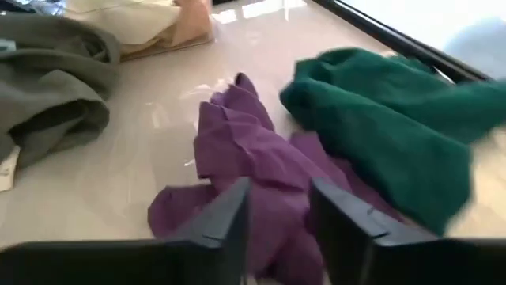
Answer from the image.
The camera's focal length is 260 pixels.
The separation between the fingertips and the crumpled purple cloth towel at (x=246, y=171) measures 6.8 centimeters.
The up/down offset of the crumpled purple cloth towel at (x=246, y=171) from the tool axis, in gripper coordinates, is 2.3 centimeters down.
